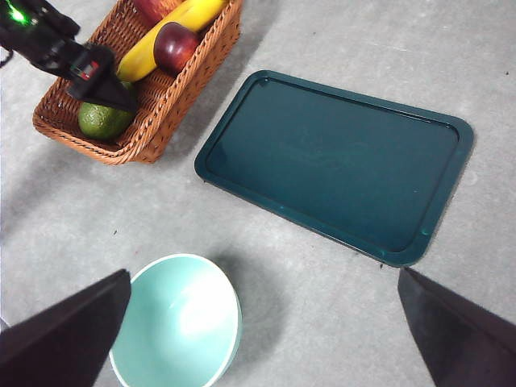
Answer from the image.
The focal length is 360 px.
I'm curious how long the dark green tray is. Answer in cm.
roughly 27.4 cm

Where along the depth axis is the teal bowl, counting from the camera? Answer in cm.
roughly 36.6 cm

